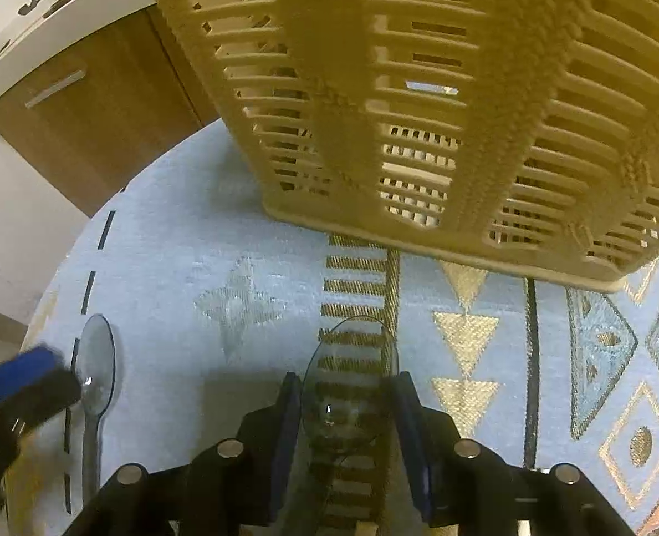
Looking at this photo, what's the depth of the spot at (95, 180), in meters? Roughly 0.440 m from the viewpoint.
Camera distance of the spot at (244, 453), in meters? 0.074 m or so.
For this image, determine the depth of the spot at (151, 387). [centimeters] The spot at (151, 387) sits about 12.9 cm away.
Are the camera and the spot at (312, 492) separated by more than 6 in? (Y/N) N
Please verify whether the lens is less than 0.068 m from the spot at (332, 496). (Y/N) N
